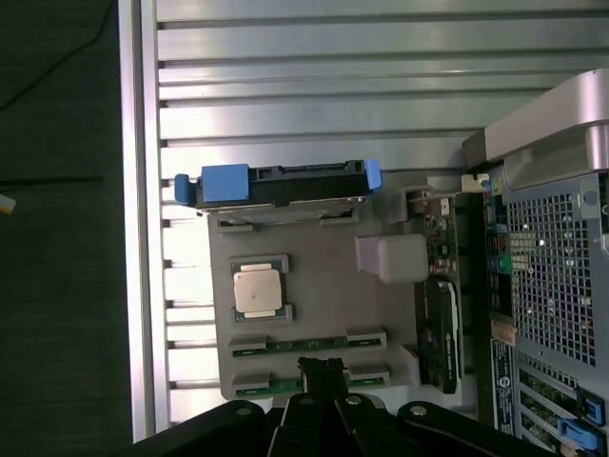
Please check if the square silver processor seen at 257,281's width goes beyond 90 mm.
no
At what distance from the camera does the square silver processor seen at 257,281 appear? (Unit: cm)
It's 34.9 cm away.
